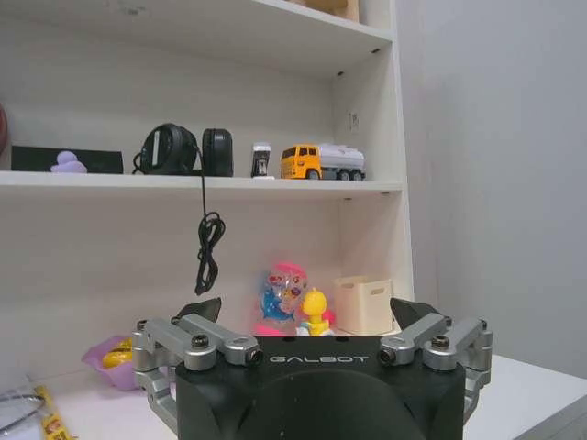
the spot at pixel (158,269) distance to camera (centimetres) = 77.0
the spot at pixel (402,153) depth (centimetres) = 83.4
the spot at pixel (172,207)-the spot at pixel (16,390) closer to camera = spot at pixel (16,390)
